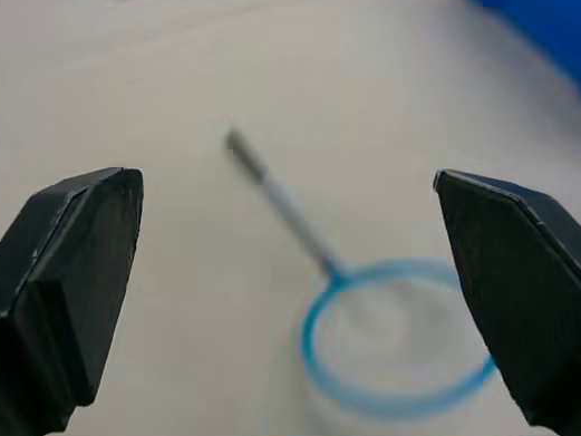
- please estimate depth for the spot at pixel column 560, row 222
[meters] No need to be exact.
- Roughly 0.07 m
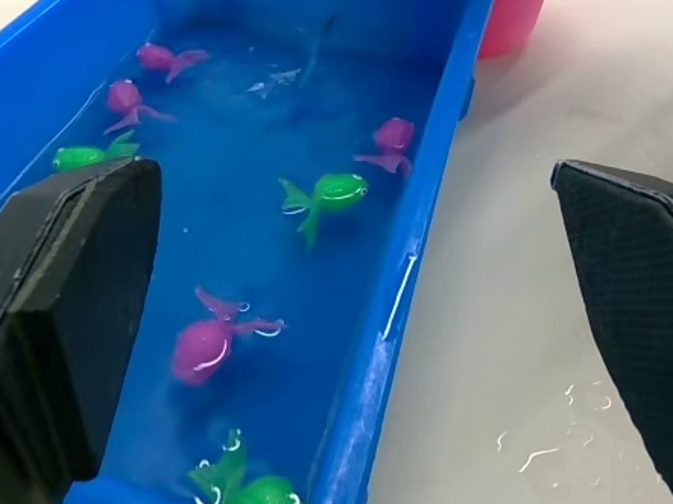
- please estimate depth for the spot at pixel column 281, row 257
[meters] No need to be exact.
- Roughly 0.23 m
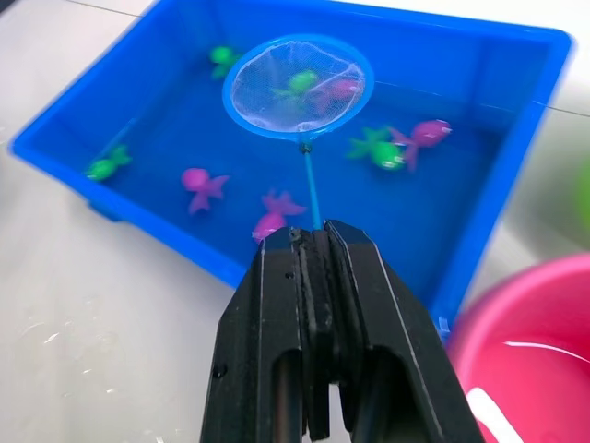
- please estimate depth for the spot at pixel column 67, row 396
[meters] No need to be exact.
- Roughly 0.23 m
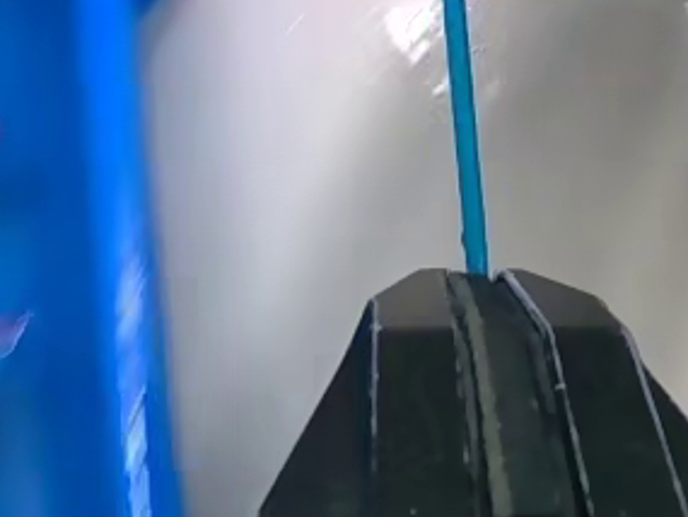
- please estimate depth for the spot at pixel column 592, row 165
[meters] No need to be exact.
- Roughly 0.27 m
